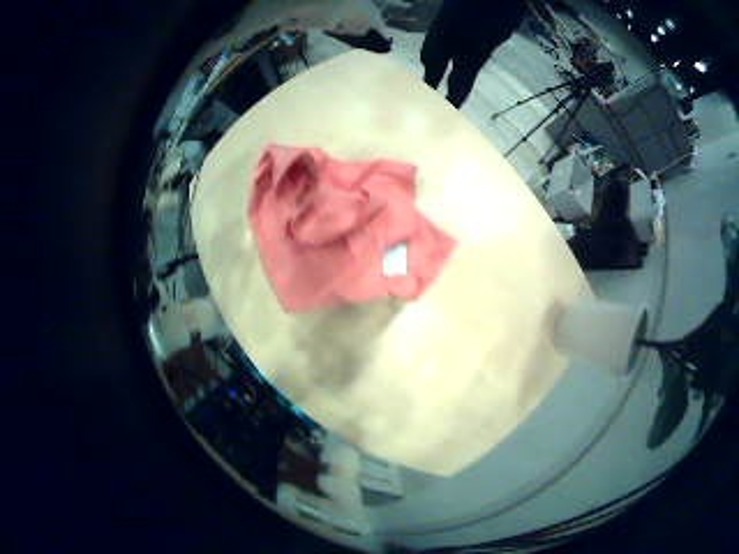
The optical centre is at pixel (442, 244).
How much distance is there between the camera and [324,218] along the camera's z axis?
0.217 metres

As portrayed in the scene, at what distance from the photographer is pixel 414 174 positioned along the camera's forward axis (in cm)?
29.4

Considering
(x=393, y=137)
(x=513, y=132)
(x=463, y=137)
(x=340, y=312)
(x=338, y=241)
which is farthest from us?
(x=513, y=132)

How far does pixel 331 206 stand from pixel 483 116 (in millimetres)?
1663

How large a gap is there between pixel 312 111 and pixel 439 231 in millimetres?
424

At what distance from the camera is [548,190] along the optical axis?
44.44 inches

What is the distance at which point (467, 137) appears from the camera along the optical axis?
1.226 feet

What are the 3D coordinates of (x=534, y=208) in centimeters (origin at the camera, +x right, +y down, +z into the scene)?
(23.0, -8.8, 40.2)

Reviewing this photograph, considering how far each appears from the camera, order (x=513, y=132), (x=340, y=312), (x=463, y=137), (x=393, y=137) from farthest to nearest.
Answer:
(x=513, y=132), (x=463, y=137), (x=393, y=137), (x=340, y=312)

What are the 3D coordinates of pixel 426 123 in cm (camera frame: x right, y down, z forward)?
(-4.0, -27.9, 35.0)

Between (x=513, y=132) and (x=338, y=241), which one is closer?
(x=338, y=241)

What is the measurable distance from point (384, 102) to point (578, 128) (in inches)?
75.90

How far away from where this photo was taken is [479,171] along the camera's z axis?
1.213 feet

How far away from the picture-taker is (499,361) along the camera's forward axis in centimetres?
33.3

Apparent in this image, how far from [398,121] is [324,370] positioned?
542 millimetres

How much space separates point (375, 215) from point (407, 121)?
0.245 m

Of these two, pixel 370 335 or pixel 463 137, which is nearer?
pixel 370 335

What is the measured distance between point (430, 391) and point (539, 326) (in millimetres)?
293

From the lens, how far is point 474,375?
0.315 metres

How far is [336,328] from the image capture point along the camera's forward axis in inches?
10.22

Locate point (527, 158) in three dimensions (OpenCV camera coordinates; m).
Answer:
(0.781, -0.796, 1.407)

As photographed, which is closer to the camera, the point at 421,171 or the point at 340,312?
the point at 340,312

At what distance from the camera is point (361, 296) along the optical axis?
9.46 inches
